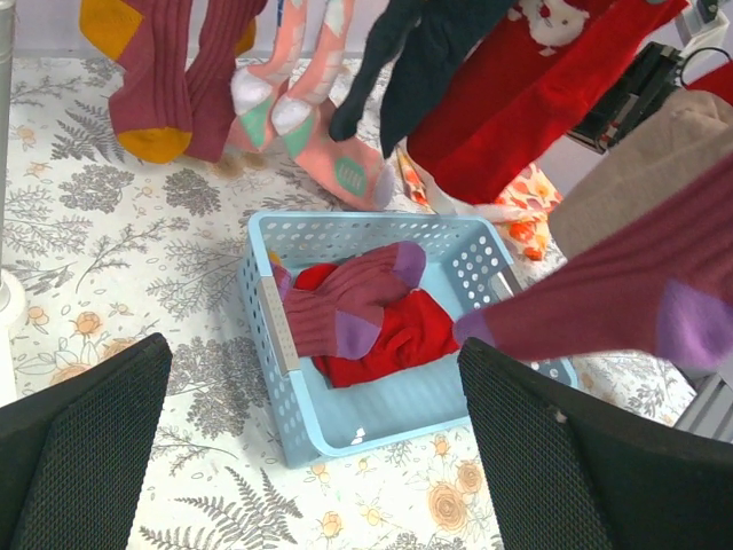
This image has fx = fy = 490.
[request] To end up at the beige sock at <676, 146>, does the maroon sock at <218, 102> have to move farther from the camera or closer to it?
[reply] closer
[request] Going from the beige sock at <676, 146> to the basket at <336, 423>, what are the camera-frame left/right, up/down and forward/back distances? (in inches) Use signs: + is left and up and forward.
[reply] 8.4, -8.3, 4.8
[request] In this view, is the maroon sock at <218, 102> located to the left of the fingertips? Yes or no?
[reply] yes
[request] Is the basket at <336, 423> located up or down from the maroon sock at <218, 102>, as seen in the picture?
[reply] down
